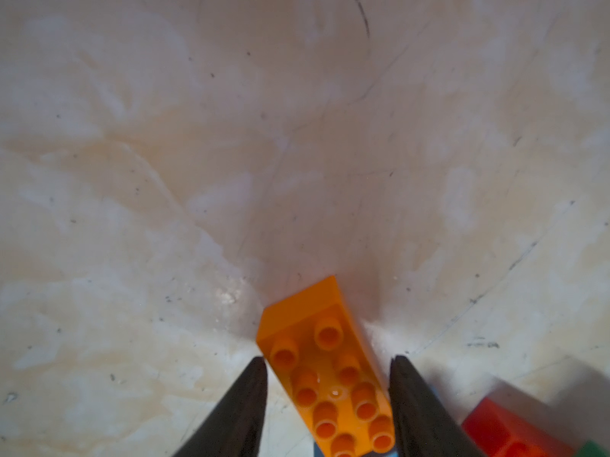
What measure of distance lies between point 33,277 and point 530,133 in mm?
191

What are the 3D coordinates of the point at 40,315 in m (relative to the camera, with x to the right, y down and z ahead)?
(-0.100, 0.031, 0.107)

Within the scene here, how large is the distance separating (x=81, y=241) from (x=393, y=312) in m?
0.122

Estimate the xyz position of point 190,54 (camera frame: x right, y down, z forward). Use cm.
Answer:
(-3.6, -5.2, 8.4)

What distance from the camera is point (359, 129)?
8.9 cm

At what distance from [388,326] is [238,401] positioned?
6.5cm

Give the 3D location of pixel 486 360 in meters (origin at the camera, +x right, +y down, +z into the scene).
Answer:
(0.085, 0.058, 0.114)

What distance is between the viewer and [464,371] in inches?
4.54

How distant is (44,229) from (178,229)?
45mm

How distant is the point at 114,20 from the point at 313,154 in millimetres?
70

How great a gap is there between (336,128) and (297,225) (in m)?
0.036

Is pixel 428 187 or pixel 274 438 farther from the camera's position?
pixel 274 438

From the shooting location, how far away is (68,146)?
92 millimetres

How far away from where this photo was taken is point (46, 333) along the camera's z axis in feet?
0.358

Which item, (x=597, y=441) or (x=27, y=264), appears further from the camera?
(x=597, y=441)

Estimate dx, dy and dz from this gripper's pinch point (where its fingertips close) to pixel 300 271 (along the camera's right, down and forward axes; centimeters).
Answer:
(-1.0, -3.3, 0.7)

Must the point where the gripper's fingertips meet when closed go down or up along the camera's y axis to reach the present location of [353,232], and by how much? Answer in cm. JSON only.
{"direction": "up", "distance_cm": 4.8}

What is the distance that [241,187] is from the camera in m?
0.095

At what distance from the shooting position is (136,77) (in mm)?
86

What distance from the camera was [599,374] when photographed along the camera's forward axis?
0.384 ft

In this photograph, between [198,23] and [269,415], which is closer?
[198,23]

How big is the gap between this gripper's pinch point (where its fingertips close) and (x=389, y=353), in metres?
0.035

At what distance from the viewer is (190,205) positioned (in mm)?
96

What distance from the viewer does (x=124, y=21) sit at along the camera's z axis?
0.271 ft

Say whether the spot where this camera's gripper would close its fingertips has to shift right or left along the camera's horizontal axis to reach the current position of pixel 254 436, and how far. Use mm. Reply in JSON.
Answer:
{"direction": "left", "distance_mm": 24}
